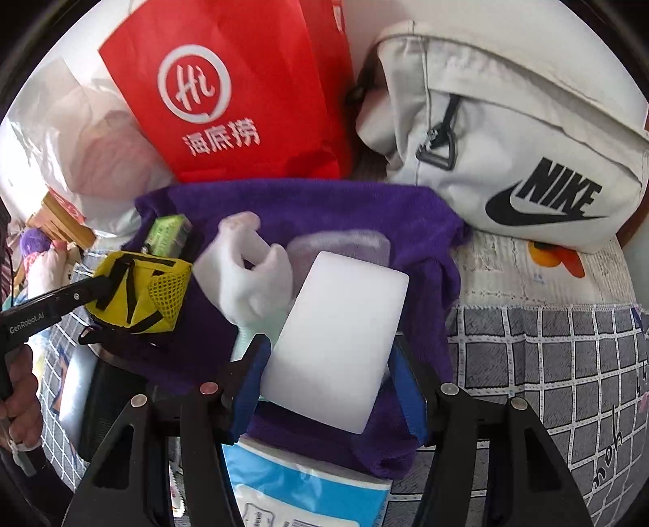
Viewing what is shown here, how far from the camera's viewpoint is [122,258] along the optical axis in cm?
16.3

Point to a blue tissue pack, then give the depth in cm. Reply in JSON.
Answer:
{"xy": [308, 491], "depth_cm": 8.3}

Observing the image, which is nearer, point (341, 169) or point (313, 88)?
point (313, 88)

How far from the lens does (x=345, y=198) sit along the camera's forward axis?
0.705ft

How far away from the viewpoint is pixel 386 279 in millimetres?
120

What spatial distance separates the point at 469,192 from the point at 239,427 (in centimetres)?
21.4

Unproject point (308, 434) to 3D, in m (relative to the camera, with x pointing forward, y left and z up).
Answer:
(0.126, 0.012, -0.093)

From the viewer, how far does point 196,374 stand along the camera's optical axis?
0.174 meters

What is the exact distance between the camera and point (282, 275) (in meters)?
0.155

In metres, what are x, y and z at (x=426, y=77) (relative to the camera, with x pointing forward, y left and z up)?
(0.132, -0.072, 0.148)

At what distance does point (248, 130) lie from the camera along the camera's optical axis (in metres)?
0.190

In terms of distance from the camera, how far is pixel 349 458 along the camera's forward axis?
10.2cm

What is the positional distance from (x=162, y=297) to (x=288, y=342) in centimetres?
11.7

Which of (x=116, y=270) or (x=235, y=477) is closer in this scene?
(x=235, y=477)

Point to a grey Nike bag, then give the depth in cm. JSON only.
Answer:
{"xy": [507, 142], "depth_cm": 12.9}

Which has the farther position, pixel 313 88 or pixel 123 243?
pixel 123 243

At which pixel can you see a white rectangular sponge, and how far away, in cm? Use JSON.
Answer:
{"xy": [337, 341], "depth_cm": 10.5}

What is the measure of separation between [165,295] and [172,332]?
0.063m

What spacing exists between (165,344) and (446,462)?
0.238m

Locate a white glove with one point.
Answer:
(248,268)

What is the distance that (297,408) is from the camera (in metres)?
0.092
